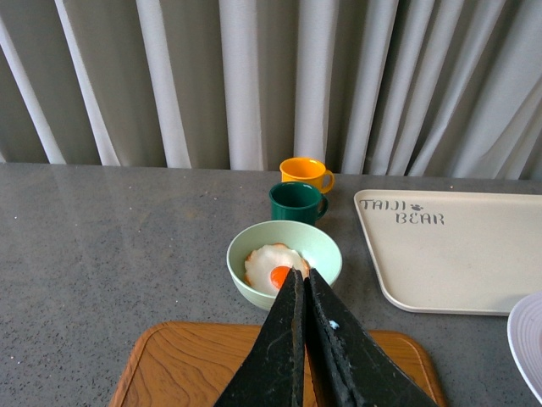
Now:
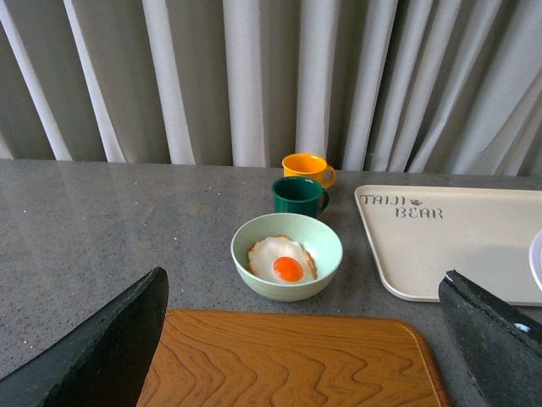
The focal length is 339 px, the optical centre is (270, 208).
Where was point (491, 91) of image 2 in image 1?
[493, 93]
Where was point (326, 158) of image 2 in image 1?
[325, 161]
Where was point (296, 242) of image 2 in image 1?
[294, 251]
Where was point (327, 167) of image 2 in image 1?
[326, 171]
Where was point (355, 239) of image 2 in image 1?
[354, 246]
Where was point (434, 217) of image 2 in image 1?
[436, 223]
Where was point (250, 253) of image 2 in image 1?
[246, 263]
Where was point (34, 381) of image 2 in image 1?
on the gripper
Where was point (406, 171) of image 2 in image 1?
[407, 175]
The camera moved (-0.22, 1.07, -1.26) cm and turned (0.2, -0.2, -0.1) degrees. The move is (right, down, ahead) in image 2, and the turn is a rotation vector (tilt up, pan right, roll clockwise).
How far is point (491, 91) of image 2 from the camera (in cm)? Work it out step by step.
Same point in image 1: (493, 93)
Lens distortion: small
With the camera's turn undone = (493, 93) rotated by (-0.2, 0.2, 0.1) degrees = (495, 94)
Disparity in x = 495 − 491 = 4 px, too small to triangulate
Depth by eye ≈ 57.8 cm
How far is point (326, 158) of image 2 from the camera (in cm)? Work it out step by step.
Same point in image 1: (325, 161)
Lens distortion: small
With the camera's turn undone = (325, 161) rotated by (-0.2, 0.2, 0.1) degrees = (326, 162)
Disparity in y = 162 − 158 = 4 px, too small to triangulate
Depth by eye ≈ 69.7 cm
